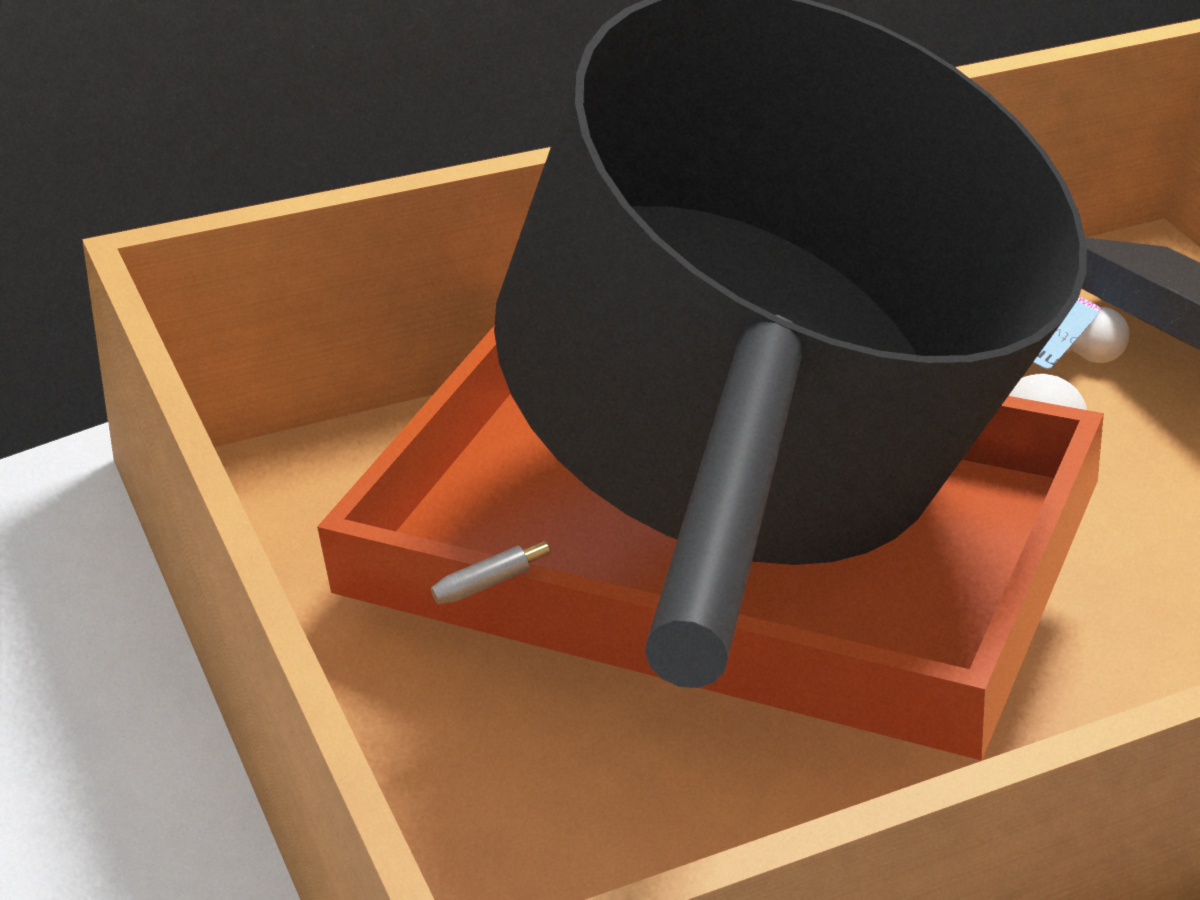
Q: what is distance of the plug located at (487, 573) to the camera
A: Depth: 0.738 m.
Q: How far does the pot located at (805, 228) lie from the point of view of this shot?
A: Close to 0.848 m.
Q: Please report the distance between the lens and point (1180, 554).
A: Roughly 0.875 m from the viewpoint.
Q: Let me know the depth of point (443, 571).
A: 0.765 m from the camera.
Q: So how far away from us is point (685, 394) in this picture?
A: 0.674 m, roughly.
Q: Need the closer of point (1166, 279) and point (131, 294) to the camera.
A: Point (131, 294), I think.
Q: Tell me the distance from the viewpoint to point (819, 206).
A: The depth is 0.839 m.
Q: Compute the depth of point (479, 432) in camera coordinates.
A: Estimated at 0.881 m.
